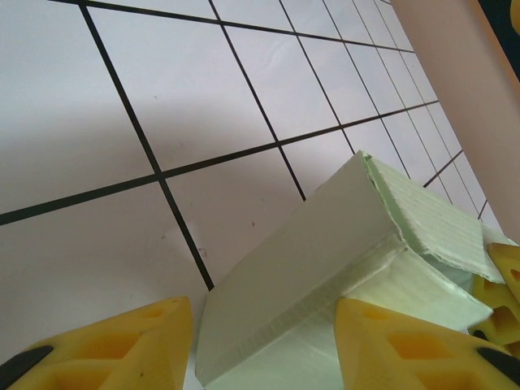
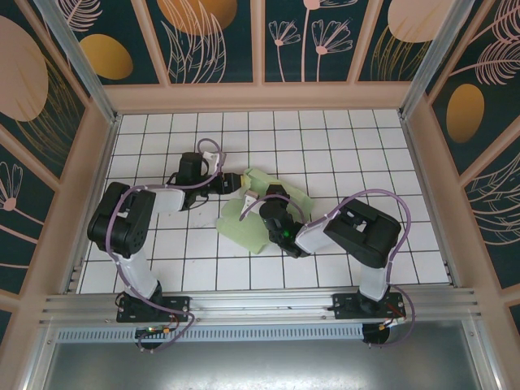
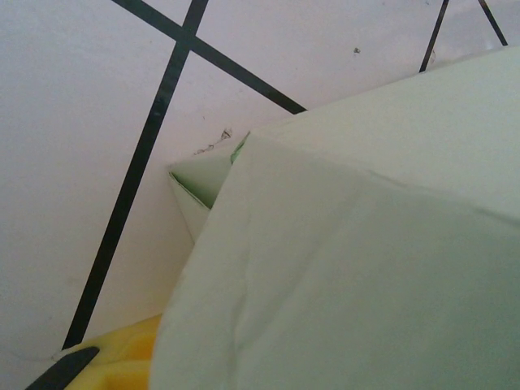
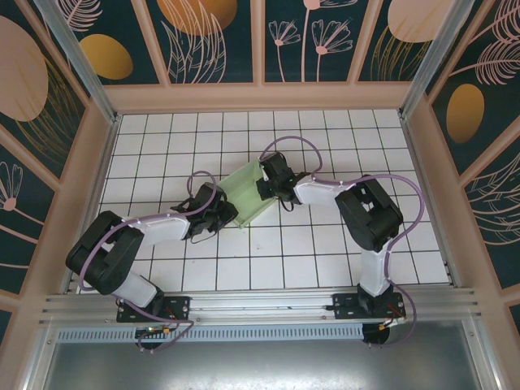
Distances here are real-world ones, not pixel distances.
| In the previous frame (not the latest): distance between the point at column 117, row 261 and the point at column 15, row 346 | 2.8 cm |
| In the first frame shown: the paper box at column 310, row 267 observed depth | 10.1 cm |
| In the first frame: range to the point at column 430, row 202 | 12.5 cm |
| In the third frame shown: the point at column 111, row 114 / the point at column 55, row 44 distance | 1.7 cm |
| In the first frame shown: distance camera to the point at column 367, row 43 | 43.0 cm |
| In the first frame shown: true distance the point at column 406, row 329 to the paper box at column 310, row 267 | 3.5 cm |
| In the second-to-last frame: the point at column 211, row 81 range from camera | 8.8 cm |
